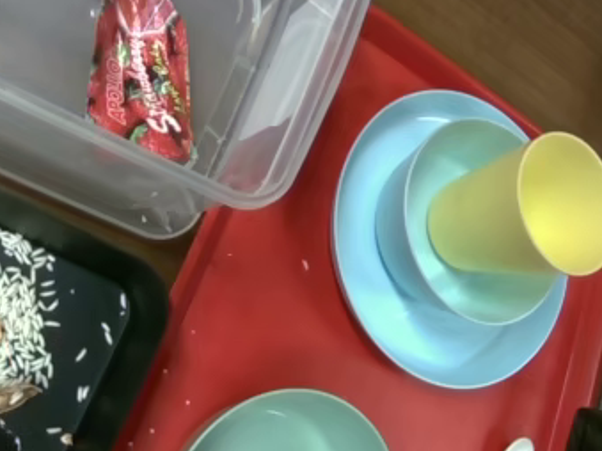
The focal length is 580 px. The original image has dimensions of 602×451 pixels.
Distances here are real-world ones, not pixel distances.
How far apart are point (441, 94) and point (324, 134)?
0.081m

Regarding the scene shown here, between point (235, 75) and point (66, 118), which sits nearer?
point (66, 118)

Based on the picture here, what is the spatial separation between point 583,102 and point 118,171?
1.228 ft

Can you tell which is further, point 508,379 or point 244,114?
point 508,379

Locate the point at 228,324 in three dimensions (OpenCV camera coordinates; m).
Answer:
(-0.039, 0.053, 0.309)

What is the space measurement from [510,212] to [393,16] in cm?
17.6

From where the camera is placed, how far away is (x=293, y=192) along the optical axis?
33.8 cm

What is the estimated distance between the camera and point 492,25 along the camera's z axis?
17.13 inches

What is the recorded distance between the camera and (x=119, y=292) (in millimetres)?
286

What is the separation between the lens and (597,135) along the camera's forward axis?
469 mm

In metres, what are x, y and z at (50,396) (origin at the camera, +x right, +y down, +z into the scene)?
(-0.118, 0.080, 0.266)

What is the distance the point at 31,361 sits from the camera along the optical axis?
264mm

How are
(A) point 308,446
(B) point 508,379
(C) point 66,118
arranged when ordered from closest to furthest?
(C) point 66,118
(A) point 308,446
(B) point 508,379

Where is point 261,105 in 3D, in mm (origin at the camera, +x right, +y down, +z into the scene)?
(-20, -60, 289)

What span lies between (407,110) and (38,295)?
235mm

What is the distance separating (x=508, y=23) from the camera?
0.443 m

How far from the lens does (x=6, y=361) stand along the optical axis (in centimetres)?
26.0

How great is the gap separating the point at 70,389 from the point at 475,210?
0.228m

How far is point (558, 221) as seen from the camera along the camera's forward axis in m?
0.332

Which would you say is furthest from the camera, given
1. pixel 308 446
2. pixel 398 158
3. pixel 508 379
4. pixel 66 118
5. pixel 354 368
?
pixel 508 379

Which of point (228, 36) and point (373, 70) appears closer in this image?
point (228, 36)

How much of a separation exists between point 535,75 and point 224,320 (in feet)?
1.017

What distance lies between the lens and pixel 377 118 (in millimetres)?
345
